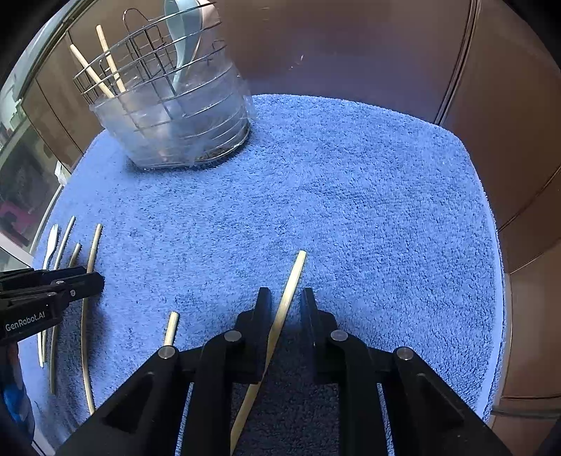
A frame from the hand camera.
From where the picture was taken, the shorter chopstick at (171, 328) is about 12 centimetres away.
From where the picture was taken, the spot at (242, 386) is about 10 centimetres away.
From where the picture was taken, the spot at (358, 172) is about 16 centimetres away.
From where the picture was taken, the spot at (134, 85) is about 10 centimetres away.
From where the picture was taken, the spot at (226, 228) is about 15 centimetres away.
From where the picture was taken, the spot at (332, 200) is about 15 centimetres away.
Between the shorter chopstick at (171, 328) and the spot at (226, 228), the distance is 8 centimetres.
